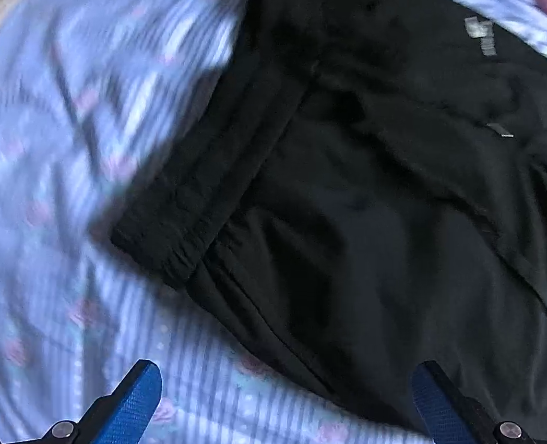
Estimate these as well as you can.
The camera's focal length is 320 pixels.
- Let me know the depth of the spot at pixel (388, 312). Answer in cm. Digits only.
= 15.1
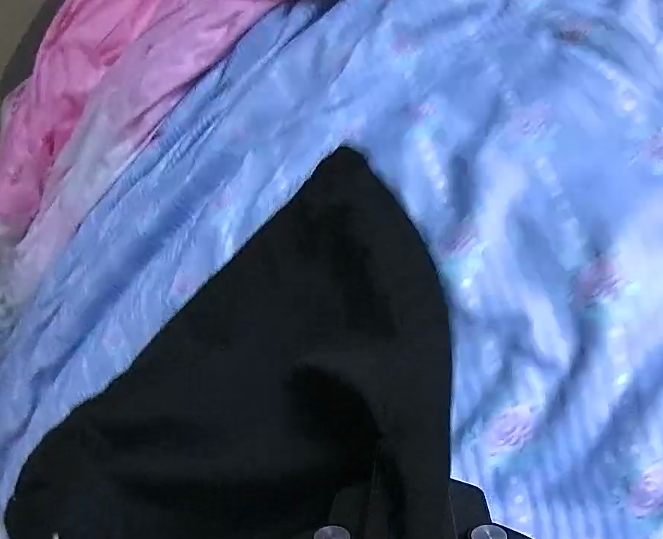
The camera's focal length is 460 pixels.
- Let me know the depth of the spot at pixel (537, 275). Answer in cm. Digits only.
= 16.7
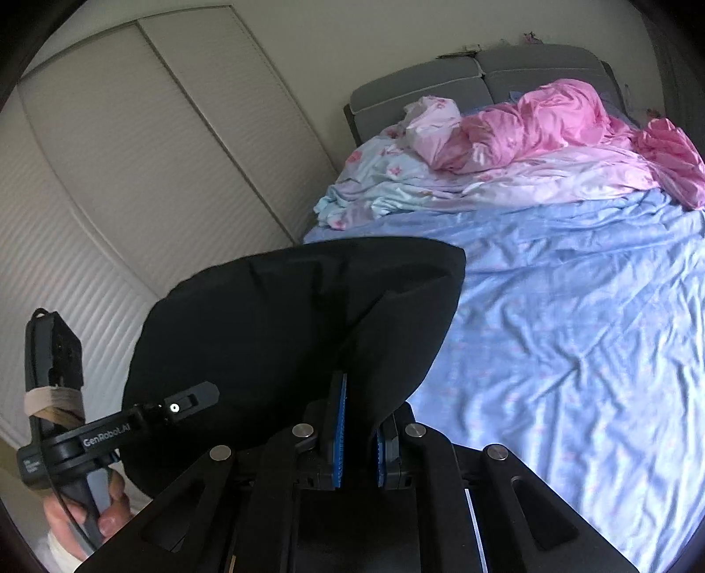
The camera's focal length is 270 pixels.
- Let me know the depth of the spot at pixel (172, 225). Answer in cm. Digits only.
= 100.5
